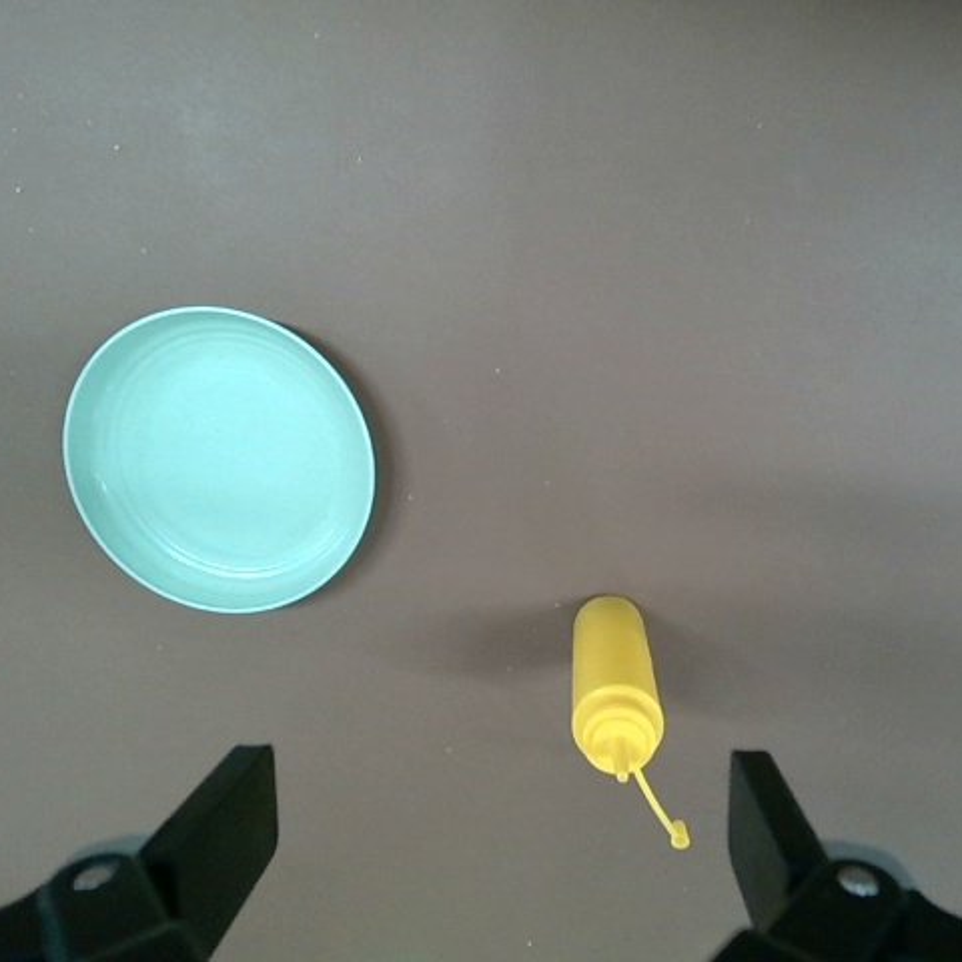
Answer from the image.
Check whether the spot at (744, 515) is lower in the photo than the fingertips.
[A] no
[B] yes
A

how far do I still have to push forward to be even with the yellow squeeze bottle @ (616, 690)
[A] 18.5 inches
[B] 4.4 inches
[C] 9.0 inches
C

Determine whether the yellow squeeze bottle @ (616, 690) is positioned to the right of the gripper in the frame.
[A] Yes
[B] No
A

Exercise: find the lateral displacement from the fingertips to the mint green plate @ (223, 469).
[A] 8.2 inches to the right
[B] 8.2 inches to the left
B

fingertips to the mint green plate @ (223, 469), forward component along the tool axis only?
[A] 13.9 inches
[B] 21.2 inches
A

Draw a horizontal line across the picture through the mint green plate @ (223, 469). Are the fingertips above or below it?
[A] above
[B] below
B

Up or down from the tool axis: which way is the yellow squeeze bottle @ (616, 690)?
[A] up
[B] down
B

